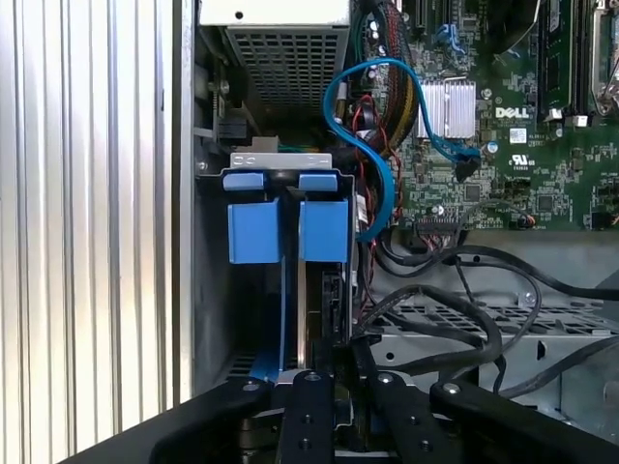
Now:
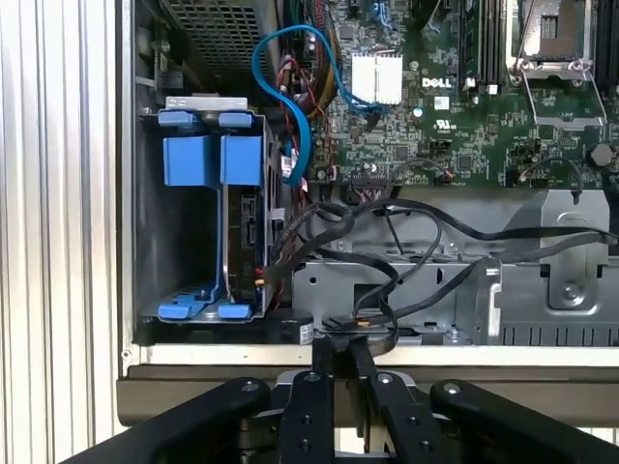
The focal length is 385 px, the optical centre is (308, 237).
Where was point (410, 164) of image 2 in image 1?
[483, 206]
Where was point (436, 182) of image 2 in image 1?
[513, 226]
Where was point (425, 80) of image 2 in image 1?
[498, 110]
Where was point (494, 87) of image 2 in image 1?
[583, 118]
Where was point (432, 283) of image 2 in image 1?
[532, 359]
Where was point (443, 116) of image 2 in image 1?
[520, 151]
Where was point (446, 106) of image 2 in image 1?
[523, 139]
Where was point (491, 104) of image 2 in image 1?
[575, 137]
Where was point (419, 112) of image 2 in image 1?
[494, 147]
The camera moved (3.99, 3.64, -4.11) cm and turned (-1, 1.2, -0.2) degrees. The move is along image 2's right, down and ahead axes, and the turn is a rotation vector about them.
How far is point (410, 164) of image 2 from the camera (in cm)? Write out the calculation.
Same point in image 1: (483, 206)
Lens distortion: small
With the camera's turn undone = (483, 206) rotated by (1, -1.2, 0.2) degrees = (474, 200)
Shift in x = 474 - 410 = 64 px
Pixels from centre = 474 - 308 = 166 px
Depth = (focal length * move right - pixels from centre * move ahead) / shift = (385 * 3.99 - 166 * (-4.11)) / 64 = (1536.15 - (-682.26)) / 64 = 2218.41 / 64 = 34.7 cm
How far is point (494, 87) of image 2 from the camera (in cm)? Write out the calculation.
Same point in image 1: (583, 118)
Lens distortion: small
With the camera's turn undone = (583, 118) rotated by (1, -1.2, 0.2) degrees = (573, 113)
Shift in x = 573 - 494 = 79 px
Pixels from centre = 573 - 308 = 265 px
Depth = (focal length * move right - pixels from centre * move ahead) / shift = (385 * 3.99 - 265 * (-4.11)) / 79 = (1536.15 - (-1089.15)) / 79 = 2625.3 / 79 = 33.2 cm
